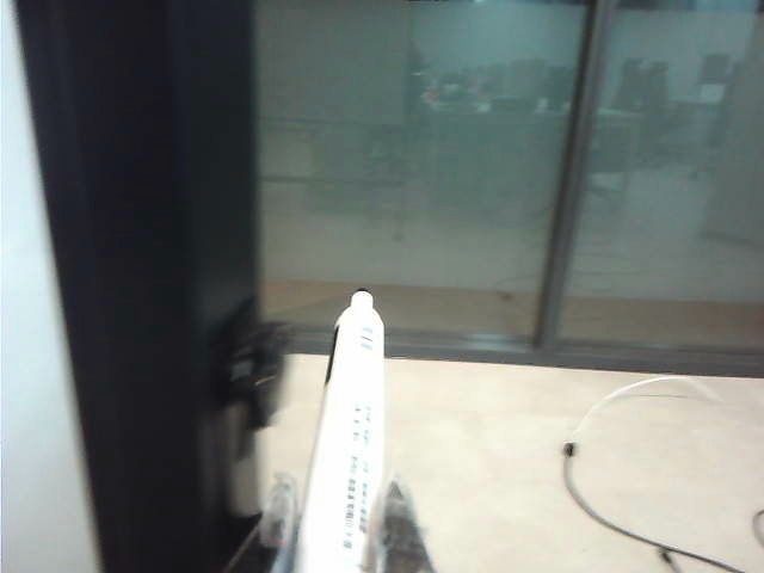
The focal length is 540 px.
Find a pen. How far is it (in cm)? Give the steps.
Position in the image: (350, 418)
Edges: (317, 429), (385, 438)
Apparent size = √((385 - 317)² + (438 - 429)²) = 69 px
Actual size ≈ 1.4 cm
Distance from the camera = focal length × actual size / apparent size = 540 × 1.4 / 69 = 11.0 cm
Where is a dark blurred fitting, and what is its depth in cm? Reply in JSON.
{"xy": [245, 370], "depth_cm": 11.7}
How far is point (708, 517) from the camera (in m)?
1.33
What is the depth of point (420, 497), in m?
1.28
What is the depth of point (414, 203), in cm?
165.1
